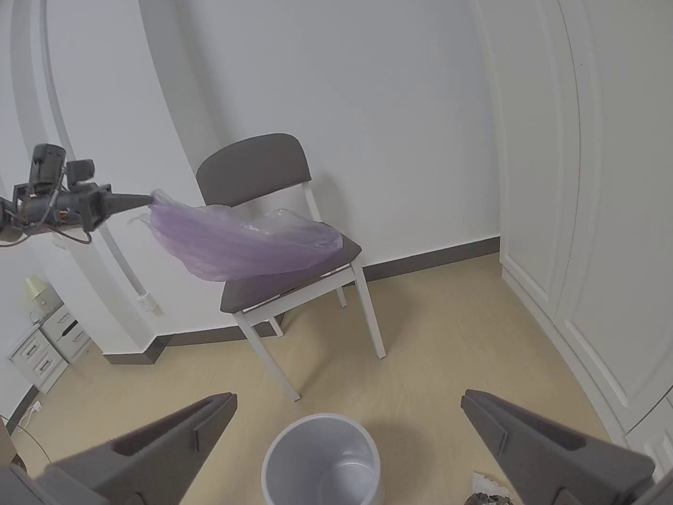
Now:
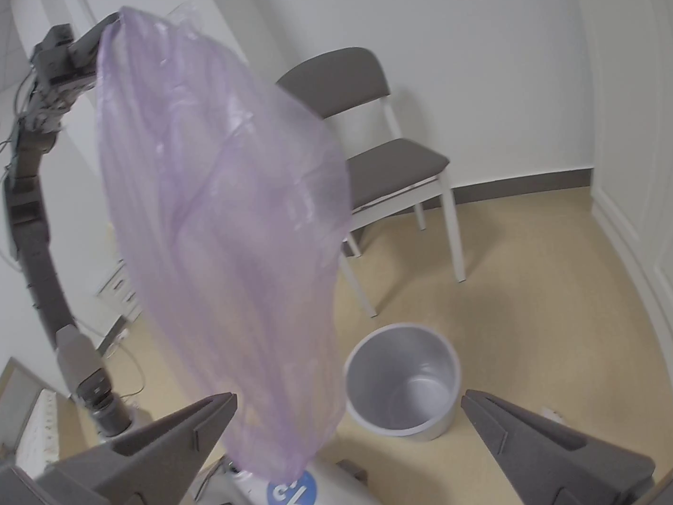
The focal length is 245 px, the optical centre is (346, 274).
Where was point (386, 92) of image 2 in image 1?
[307, 178]
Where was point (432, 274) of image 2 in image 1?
[353, 352]
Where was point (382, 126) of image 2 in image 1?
[303, 210]
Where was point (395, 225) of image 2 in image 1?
[317, 304]
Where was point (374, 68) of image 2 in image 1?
[297, 154]
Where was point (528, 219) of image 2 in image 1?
[442, 291]
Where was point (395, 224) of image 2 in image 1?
[316, 303]
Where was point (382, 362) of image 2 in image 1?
[304, 451]
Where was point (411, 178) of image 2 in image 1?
[323, 267]
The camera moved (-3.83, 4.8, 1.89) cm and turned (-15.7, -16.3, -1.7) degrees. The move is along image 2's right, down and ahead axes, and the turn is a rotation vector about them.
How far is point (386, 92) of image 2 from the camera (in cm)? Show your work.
Match in image 1: (307, 178)
Lens distortion: too large to triangulate
Depth ~ 70.9 cm
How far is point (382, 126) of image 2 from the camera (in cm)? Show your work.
Match in image 1: (303, 210)
Lens distortion: too large to triangulate
Depth ~ 94.4 cm
